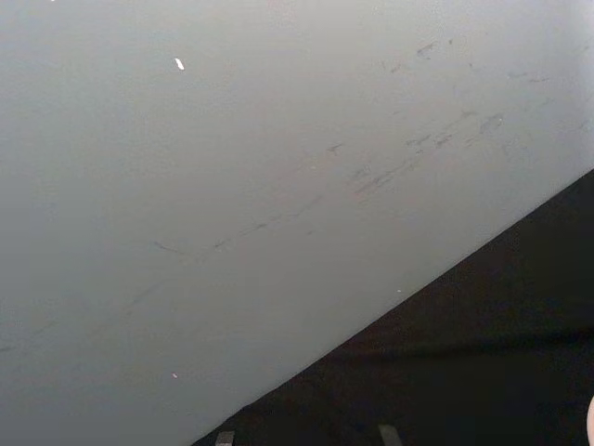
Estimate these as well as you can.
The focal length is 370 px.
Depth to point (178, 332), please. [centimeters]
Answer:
I'd estimate 39.3 centimeters.
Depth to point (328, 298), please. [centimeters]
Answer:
I'd estimate 44.7 centimeters.
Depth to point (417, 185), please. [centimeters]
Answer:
I'd estimate 46.5 centimeters.
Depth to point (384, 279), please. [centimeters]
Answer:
I'd estimate 47.1 centimeters.
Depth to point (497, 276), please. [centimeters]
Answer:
I'd estimate 44.0 centimeters.
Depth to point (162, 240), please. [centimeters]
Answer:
I'd estimate 36.9 centimeters.
